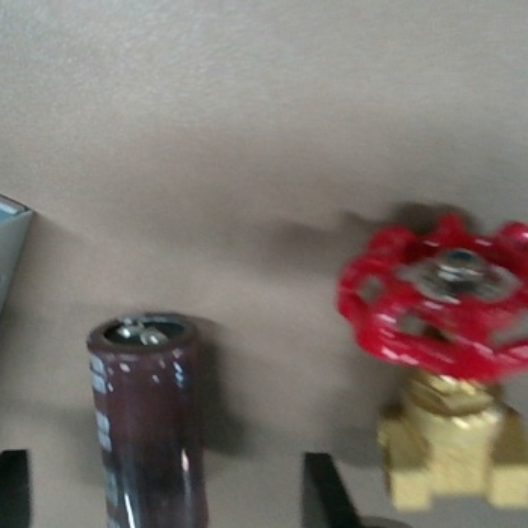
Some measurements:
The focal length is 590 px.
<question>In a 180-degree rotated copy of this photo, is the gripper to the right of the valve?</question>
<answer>Yes.</answer>
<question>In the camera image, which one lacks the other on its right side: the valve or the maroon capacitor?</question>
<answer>The valve.</answer>
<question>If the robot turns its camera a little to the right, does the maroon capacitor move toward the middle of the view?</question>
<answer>No.</answer>
